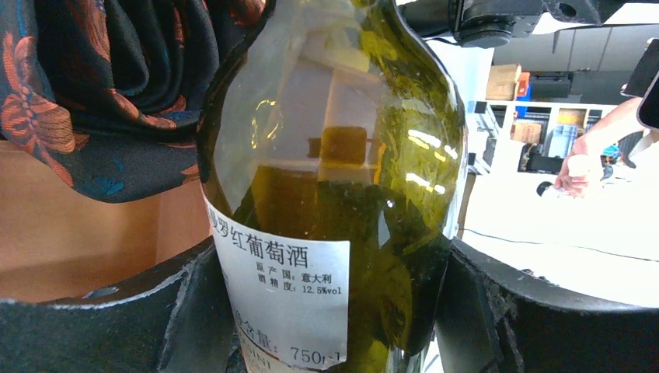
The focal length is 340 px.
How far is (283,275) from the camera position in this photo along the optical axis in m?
0.08

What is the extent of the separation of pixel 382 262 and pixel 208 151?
49mm

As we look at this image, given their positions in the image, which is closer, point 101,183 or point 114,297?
point 114,297

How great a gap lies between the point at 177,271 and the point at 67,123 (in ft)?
0.15

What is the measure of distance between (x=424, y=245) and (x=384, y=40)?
1.94 inches

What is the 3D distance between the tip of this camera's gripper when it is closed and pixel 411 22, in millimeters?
310

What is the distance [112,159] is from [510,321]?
126 millimetres

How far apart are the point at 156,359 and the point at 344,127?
6.1cm

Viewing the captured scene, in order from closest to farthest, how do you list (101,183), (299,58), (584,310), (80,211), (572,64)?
(584,310), (299,58), (101,183), (80,211), (572,64)

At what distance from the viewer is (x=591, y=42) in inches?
133.46

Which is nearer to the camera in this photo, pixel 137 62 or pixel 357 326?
pixel 357 326

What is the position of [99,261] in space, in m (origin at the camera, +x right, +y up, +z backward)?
(-0.121, -0.038, -0.170)

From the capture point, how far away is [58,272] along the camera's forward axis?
0.16 meters

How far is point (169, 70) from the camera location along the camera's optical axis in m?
0.15

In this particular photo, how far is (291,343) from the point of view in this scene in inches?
3.41

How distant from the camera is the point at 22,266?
0.14 meters

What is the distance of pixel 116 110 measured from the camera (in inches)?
4.41

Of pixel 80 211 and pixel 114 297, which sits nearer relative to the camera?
pixel 114 297

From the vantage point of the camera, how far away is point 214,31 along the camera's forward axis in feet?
0.50

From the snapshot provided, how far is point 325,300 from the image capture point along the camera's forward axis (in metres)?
0.08

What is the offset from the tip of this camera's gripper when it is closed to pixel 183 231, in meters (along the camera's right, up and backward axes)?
(-0.094, -0.008, -0.057)

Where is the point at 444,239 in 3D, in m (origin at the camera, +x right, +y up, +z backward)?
(0.029, -0.014, -0.090)

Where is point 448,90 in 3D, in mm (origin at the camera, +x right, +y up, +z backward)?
(27, 23, -80)

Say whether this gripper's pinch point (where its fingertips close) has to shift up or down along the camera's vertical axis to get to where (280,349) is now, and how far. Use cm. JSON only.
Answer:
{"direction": "down", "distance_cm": 2.4}

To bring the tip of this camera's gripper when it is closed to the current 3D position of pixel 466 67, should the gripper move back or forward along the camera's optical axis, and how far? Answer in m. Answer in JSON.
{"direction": "forward", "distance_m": 0.555}

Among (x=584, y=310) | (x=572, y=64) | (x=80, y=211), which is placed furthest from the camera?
(x=572, y=64)

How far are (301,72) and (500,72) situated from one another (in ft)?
12.88
